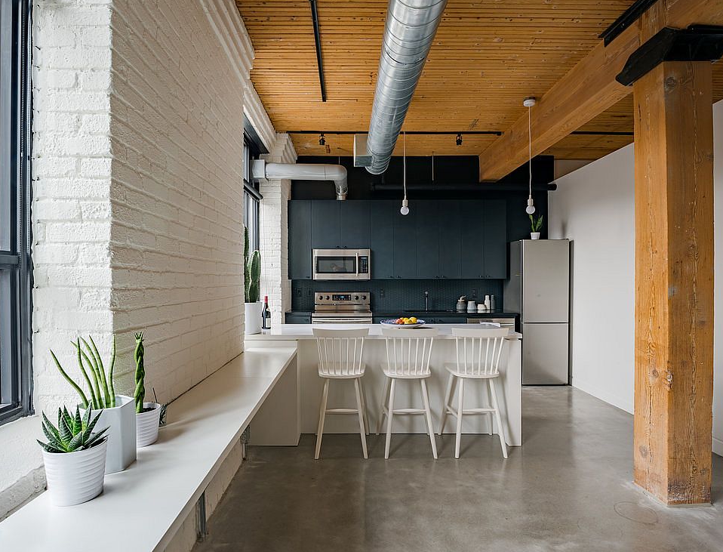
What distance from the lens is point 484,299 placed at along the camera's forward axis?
24.2 feet

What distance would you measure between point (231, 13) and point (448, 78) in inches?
77.5

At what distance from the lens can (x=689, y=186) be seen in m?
2.91

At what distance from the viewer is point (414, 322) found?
489 cm

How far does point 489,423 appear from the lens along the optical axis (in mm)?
4456

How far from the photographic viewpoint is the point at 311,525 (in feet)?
9.19

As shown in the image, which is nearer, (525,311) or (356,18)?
(356,18)

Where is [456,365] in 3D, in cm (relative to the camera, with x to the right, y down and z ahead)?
(78, 73, 426)

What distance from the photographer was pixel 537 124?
495cm

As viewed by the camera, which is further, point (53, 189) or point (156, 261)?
point (156, 261)

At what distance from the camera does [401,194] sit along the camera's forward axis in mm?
7325

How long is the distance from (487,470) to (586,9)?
10.1ft

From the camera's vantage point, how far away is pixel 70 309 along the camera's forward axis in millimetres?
1669

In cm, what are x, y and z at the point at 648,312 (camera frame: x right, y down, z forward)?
(170, 21, 308)

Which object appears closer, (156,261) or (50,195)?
(50,195)

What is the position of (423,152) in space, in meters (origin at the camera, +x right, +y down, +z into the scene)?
(0.85, -1.69, 7.12)

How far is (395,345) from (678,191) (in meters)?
2.36

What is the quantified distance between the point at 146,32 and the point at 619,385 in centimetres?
532

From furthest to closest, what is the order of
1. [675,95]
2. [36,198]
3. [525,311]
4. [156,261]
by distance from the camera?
[525,311], [675,95], [156,261], [36,198]

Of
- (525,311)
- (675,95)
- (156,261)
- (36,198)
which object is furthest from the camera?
(525,311)

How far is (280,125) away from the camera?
19.0 feet

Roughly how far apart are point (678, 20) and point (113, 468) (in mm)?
3347

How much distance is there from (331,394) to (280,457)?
0.75 m
